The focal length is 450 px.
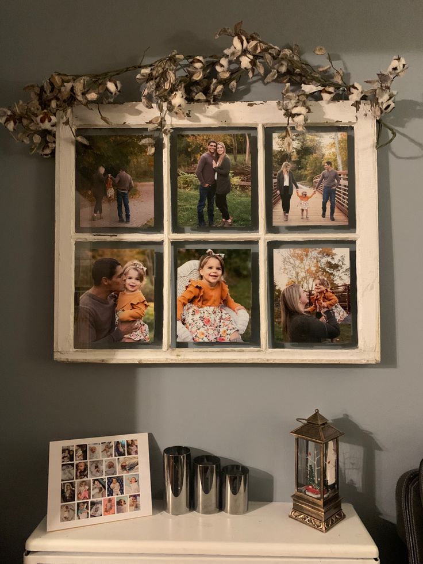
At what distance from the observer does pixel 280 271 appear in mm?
1441

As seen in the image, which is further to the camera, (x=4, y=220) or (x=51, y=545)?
(x=4, y=220)

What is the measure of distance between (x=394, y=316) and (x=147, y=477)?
3.07ft

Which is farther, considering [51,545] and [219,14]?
[219,14]

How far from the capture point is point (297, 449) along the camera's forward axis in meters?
1.38

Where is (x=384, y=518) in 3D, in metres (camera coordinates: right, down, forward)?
(0.55, 0.76, 1.45)

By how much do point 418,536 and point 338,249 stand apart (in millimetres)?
851

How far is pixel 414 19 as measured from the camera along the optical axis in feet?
4.78

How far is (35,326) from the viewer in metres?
1.48

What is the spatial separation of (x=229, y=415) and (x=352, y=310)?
0.52 meters

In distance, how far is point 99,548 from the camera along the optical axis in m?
1.24

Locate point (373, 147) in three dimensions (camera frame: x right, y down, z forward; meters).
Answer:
(0.51, -0.42, 1.42)

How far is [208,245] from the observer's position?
1.45m

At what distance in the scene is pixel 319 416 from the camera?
1.35m

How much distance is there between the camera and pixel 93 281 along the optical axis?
57.1 inches

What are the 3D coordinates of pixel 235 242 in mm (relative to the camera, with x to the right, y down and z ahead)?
(77, -127, 1446)

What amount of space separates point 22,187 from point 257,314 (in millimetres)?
876

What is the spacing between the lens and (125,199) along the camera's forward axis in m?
1.46

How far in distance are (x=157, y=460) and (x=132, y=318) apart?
18.7 inches

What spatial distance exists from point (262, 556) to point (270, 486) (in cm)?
26
